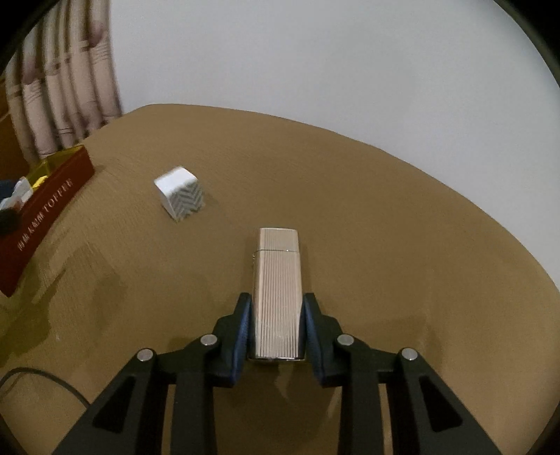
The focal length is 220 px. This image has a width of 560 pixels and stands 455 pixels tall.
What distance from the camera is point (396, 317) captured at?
4.84 inches

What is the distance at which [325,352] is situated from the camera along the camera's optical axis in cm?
7.1

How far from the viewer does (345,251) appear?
0.156 m

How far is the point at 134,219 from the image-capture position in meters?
0.162

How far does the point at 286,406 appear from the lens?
8.8cm

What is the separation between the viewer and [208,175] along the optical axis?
20.6cm

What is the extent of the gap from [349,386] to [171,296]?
115 mm

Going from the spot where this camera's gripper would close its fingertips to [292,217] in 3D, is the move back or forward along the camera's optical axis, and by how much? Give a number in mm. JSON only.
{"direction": "forward", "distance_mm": 45}

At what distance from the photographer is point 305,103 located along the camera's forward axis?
0.307 m

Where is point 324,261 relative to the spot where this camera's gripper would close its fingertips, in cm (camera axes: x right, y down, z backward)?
(3.1, -2.2, -2.0)

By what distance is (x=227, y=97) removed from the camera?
367 mm

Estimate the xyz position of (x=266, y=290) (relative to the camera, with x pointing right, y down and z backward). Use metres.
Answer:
(-0.006, 0.026, -0.112)

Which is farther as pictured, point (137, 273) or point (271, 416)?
point (137, 273)

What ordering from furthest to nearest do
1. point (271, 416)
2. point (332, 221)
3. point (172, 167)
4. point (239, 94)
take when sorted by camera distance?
point (239, 94), point (172, 167), point (332, 221), point (271, 416)

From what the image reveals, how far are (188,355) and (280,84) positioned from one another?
393 mm

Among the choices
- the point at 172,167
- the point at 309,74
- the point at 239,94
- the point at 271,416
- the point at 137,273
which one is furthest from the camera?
the point at 239,94

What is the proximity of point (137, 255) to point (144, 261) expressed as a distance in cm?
1.0

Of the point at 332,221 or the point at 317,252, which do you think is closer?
the point at 317,252

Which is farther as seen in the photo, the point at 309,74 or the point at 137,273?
the point at 309,74

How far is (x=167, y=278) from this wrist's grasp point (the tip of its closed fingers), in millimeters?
77

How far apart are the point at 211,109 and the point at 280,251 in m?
0.377

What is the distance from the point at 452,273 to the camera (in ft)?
0.482

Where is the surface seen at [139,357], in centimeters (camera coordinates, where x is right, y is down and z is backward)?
(-5.0, 4.2, -5.7)

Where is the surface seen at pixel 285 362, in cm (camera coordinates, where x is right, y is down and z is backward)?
(0.3, 5.7, -9.1)

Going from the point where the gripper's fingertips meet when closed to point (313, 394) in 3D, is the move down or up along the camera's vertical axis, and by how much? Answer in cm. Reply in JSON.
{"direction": "down", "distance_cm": 4.6}

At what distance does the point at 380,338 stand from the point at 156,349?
13.5 centimetres

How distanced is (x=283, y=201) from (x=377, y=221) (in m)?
0.087
